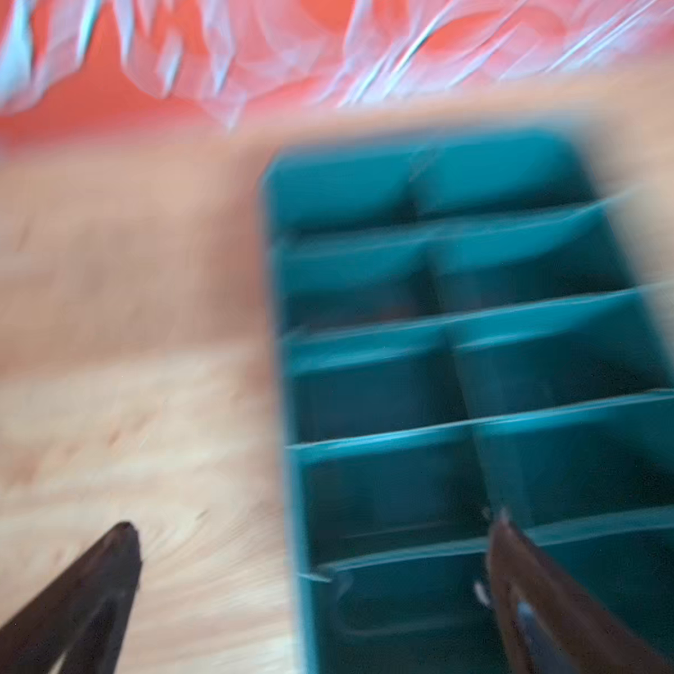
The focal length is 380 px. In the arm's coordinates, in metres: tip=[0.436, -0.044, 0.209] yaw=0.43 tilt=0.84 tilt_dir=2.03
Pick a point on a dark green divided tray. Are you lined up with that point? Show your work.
Dark green divided tray: pixel (437, 438)
Spot straight below the gripper: (314, 504)
Error right in the image ≈ 0.088 m
Error up in the image ≈ 0.040 m
Image right, in the arm's axes = (cos(yaw), sin(yaw)) = (cos(0.43), sin(0.43)) = (0.909, 0.417)
Image up, in the arm's axes = (-sin(yaw), cos(yaw)) = (-0.417, 0.909)
Move = error right × image right + error up × image up = 0.088 × (0.909, 0.417) + 0.040 × (-0.417, 0.909) = (0.063, 0.073) m
Goal = tip + move = (0.436, -0.044) + (0.063, 0.073) = (0.499, 0.029) m
Distance to move = √(0.063² + 0.073²) = 0.096 m
Lined up (within 0.02 m)? 0.096 ≥ 0.02, so no
